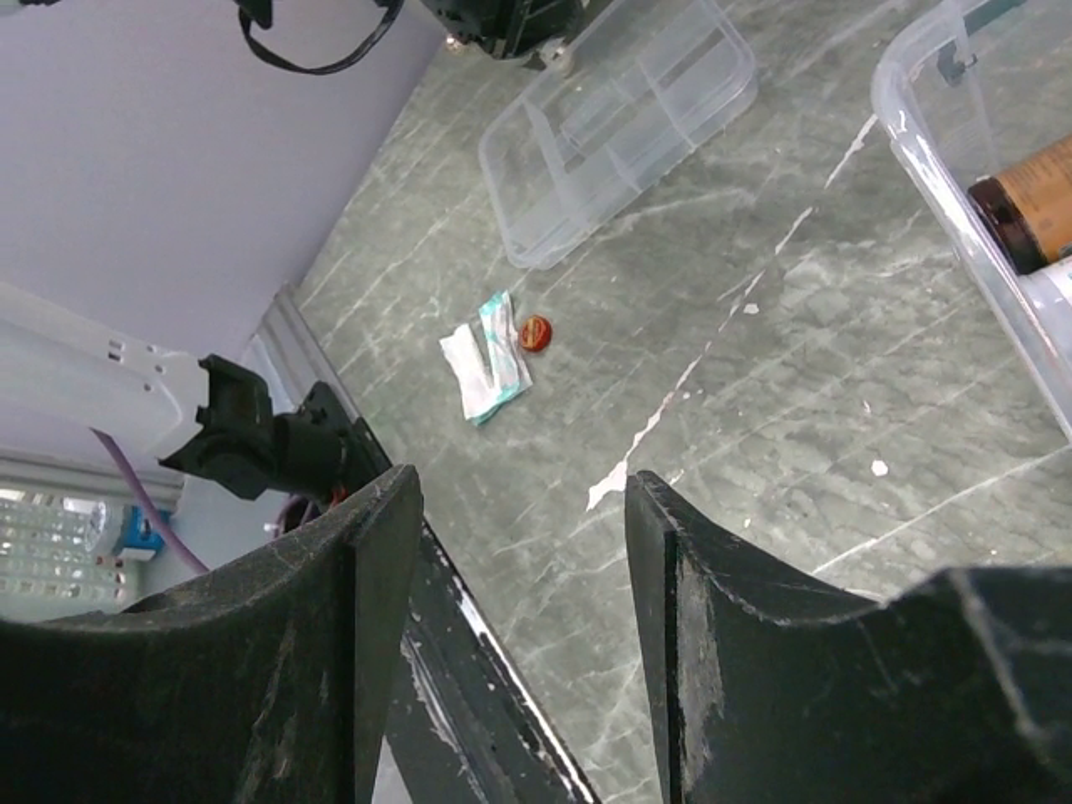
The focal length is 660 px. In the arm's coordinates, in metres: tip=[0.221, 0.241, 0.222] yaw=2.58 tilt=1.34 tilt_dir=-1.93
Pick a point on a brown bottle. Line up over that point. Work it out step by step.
Brown bottle: pixel (1025, 201)
Going straight down, the gripper lands at: (844, 568)
Gap right in the picture ≈ 0.102 m
Gap up in the picture ≈ 0.125 m
Picture right, in the arm's axes = (cos(yaw), sin(yaw)) = (cos(2.58), sin(2.58)) = (-0.846, 0.533)
Picture up, in the arm's axes = (-sin(yaw), cos(yaw)) = (-0.533, -0.846)
Move = gap right × picture right + gap up × picture up = 0.102 × (-0.846, 0.533) + 0.125 × (-0.533, -0.846) = (-0.153, -0.051) m
Goal = tip + move = (0.221, 0.241) + (-0.153, -0.051) = (0.068, 0.190) m
Distance to move = √((-0.153)² + (-0.051)²) = 0.161 m
Lined up before the move (within 0.02 m)? 0.161 ≥ 0.02, so no
